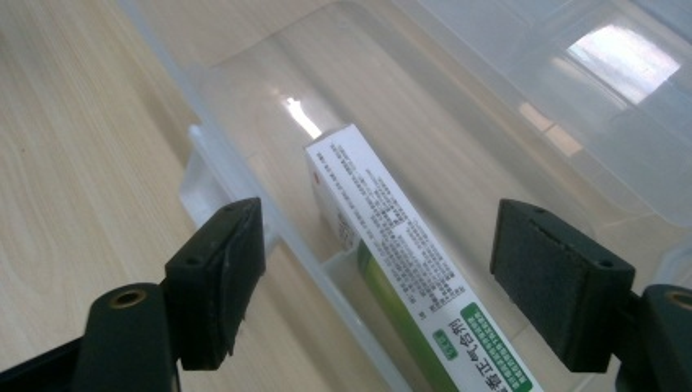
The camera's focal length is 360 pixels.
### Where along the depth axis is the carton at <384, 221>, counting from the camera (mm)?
Approximately 154 mm.

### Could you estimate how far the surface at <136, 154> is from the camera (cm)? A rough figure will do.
Approximately 28 cm.

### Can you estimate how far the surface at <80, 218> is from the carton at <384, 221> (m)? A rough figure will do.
Approximately 0.23 m.

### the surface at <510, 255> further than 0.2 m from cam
Nope.

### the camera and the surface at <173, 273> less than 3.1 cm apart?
Nope.

